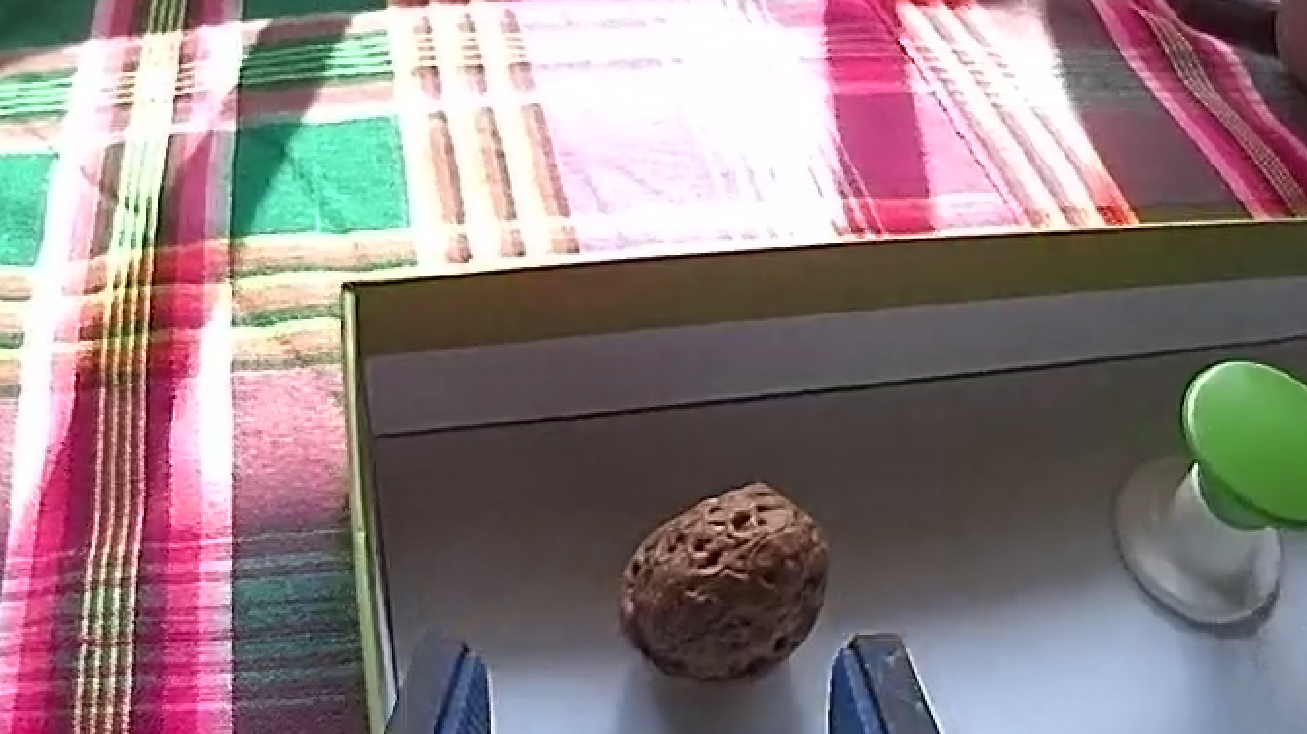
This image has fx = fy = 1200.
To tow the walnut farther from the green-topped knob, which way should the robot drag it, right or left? left
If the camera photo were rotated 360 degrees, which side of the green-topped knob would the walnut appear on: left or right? left
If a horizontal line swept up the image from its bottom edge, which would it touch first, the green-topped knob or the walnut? the walnut
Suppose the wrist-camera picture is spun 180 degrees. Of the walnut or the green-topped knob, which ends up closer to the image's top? the walnut
